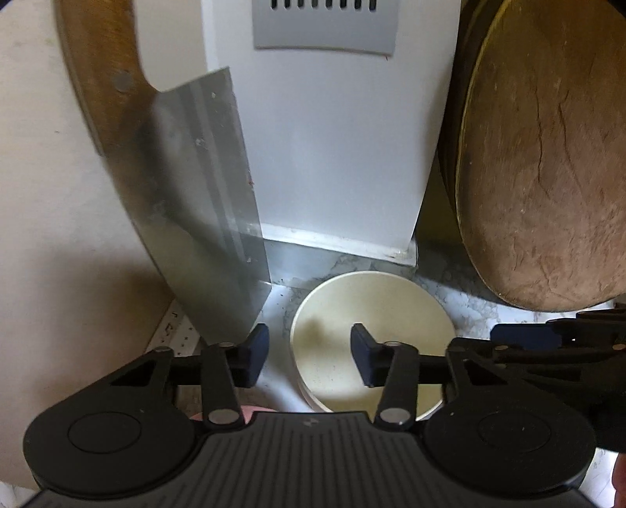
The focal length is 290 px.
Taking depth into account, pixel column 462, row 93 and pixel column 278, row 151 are 12 cm apart.
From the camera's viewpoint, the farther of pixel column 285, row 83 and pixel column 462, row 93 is pixel column 285, row 83.
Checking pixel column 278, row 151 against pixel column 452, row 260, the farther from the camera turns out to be pixel column 452, row 260.
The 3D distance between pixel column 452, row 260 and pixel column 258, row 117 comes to 25 cm.
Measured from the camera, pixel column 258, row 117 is 17 cm away.
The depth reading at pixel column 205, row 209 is 15 cm.
